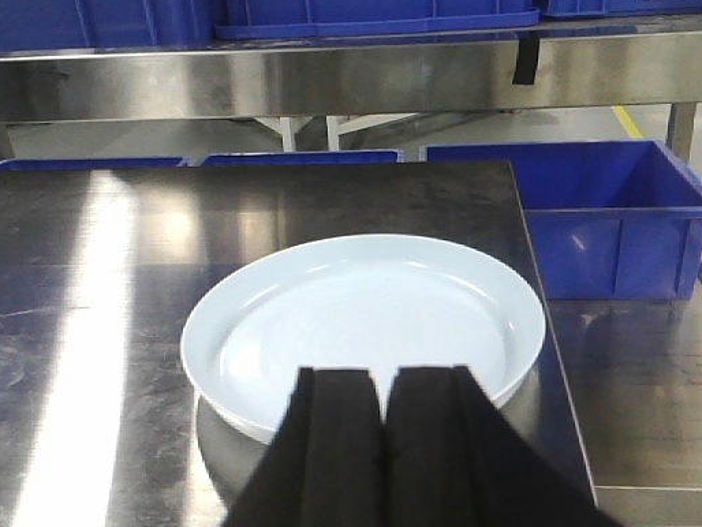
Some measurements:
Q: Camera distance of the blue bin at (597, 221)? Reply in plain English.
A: It's about 1019 mm away.
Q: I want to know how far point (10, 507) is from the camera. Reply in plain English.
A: I'd say 288 mm.
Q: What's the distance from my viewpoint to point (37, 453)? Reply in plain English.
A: Depth: 313 mm.
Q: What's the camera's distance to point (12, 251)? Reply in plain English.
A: 502 mm, roughly.
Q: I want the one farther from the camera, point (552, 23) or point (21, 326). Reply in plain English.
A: Point (552, 23) is farther.
